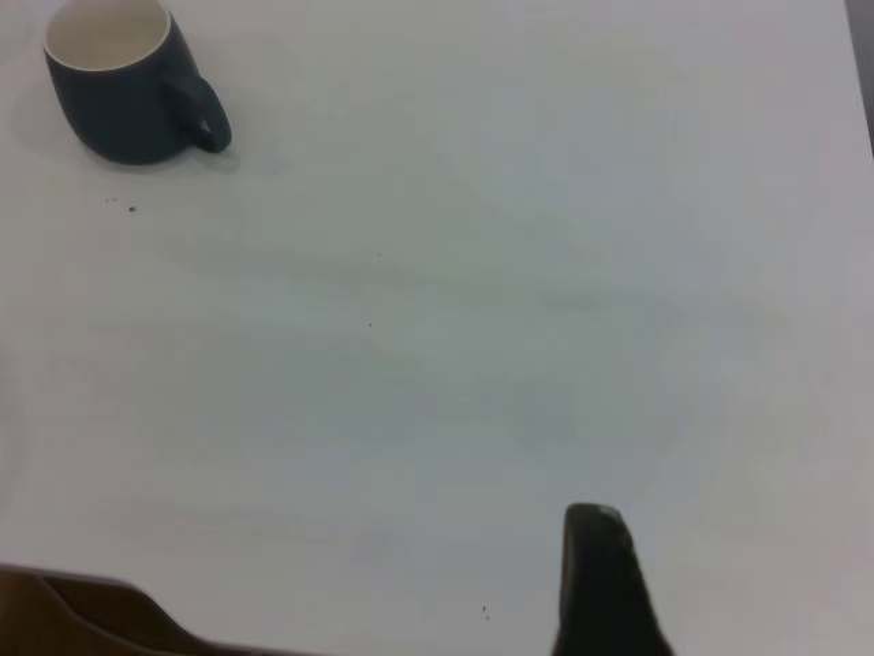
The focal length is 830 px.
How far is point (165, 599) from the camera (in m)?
0.44
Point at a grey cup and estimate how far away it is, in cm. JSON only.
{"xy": [123, 82], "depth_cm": 51.6}
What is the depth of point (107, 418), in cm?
49.3
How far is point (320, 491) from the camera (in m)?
0.47
